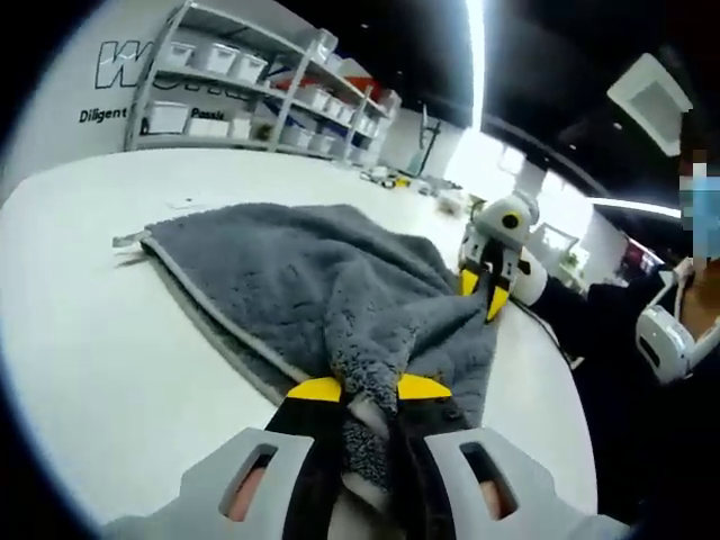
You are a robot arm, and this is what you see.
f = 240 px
Quick one: depth of pixel x=356, y=437 (mm)?
Answer:
The distance from the camera to pixel x=356, y=437 comes out to 70mm.
How far away from the viewer does pixel x=435, y=73 sit (mm)?
Answer:
Measured from the camera, pixel x=435, y=73 is 2962mm away.
pixel x=243, y=334 further from lens than pixel x=286, y=95
Answer:
No.
Tell which is farther away: pixel x=518, y=227 or pixel x=429, y=349.
Answer:
Of pixel x=518, y=227 and pixel x=429, y=349, the one with the larger depth is pixel x=518, y=227.
So is pixel x=384, y=377 further from the camera than 120mm, would you say?
Answer:
No.
What's the spatial distance between pixel x=518, y=227 and pixel x=356, y=437 (mm)?
Answer:
As the crow flies, pixel x=518, y=227 to pixel x=356, y=437 is 307mm.
I want to know how far pixel x=384, y=377 is from pixel x=286, y=95. I need it in mm.
Answer:
A string stretched from pixel x=384, y=377 to pixel x=286, y=95 would measure 2649mm.
